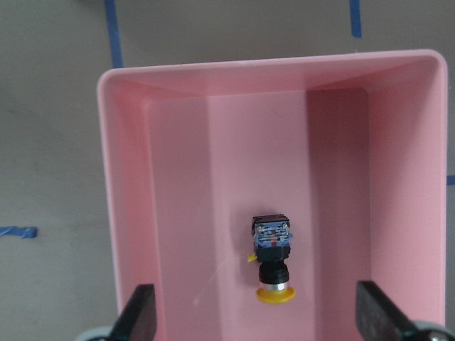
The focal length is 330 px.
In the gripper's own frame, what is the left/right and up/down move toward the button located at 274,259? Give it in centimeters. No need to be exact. right by 3 / down by 4
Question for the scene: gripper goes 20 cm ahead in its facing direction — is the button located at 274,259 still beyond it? No
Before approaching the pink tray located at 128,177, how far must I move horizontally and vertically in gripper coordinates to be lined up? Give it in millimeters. left by 93 / up by 42
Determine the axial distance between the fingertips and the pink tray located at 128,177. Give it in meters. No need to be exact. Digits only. 0.11
